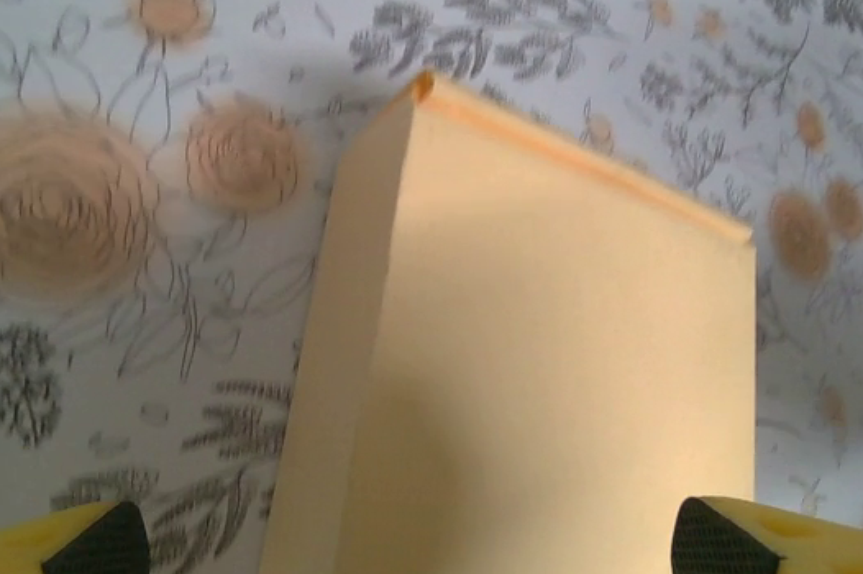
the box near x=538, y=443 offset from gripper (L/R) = right 2.5 cm
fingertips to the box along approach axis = 2.8 cm
